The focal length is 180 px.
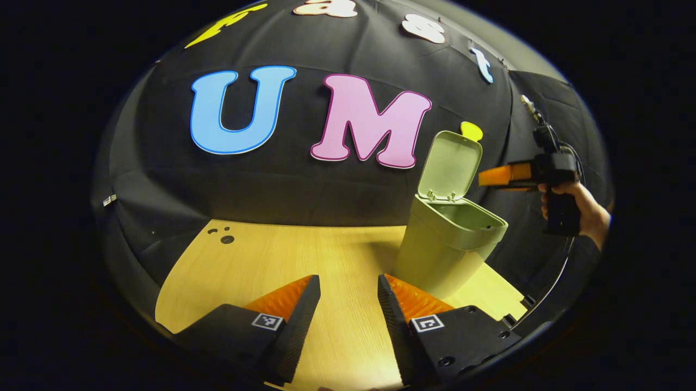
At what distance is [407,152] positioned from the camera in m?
0.539

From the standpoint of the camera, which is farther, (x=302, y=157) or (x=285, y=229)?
(x=285, y=229)

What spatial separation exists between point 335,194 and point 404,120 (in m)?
0.363

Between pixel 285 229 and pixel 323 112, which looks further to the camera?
pixel 285 229

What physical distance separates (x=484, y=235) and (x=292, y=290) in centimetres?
34.3

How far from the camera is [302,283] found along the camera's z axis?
124mm

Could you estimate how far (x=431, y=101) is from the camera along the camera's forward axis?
0.465 metres

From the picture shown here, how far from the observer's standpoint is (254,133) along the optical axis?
1.283 ft

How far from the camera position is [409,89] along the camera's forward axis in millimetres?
432

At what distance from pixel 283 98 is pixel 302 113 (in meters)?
0.075

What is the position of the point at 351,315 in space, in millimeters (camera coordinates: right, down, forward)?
(9, 308, 325)

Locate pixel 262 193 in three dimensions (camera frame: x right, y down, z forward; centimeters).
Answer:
(-28.2, -2.6, 52.6)

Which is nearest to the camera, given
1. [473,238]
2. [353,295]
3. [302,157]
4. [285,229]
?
[473,238]

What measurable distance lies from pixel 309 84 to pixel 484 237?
23.15 inches

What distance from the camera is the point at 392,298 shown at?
9.9 cm

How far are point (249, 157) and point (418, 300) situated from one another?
524 mm

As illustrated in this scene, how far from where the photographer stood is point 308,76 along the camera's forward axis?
0.352 meters

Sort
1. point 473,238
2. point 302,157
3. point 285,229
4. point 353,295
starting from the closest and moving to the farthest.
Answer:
point 473,238, point 353,295, point 302,157, point 285,229

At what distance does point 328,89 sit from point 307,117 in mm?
111

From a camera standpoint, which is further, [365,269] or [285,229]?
[285,229]

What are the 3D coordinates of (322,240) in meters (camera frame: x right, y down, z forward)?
(-0.090, 0.167, 0.605)

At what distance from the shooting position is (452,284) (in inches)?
12.74

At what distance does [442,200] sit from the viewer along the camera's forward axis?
431 mm
